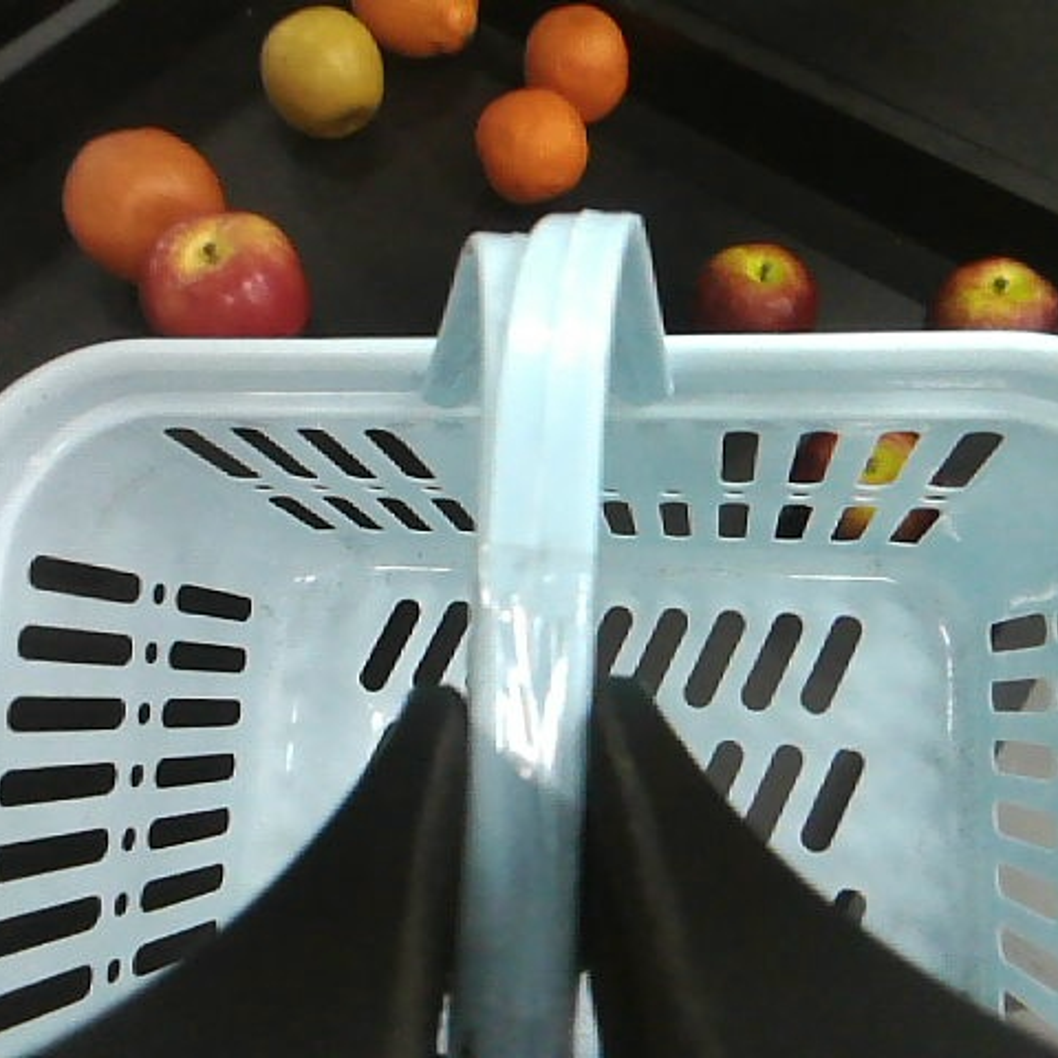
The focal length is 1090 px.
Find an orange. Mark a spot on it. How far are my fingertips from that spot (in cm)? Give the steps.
Where the fingertips would meet: at (532, 750), depth: about 12.0 cm
Orange: at (137, 181), depth: about 62.4 cm
Forward = object depth - fingertip depth = 62.4 - 12.0 = 50.4 cm
Right of the fingertips: about -22.4 cm
Down from the fingertips: about -19.9 cm
Distance = sqrt(forward^2 + right^2 + down^2) = sqrt(50.4^2 + (-22.4)^2 + (-19.9)^2) = 58.6 cm
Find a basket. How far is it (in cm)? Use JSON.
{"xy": [959, 671], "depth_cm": 32.2}
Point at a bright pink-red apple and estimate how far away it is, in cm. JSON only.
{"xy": [995, 292], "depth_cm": 58.4}
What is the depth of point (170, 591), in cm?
29.7
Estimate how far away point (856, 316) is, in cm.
67.8
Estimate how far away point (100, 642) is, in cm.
28.0
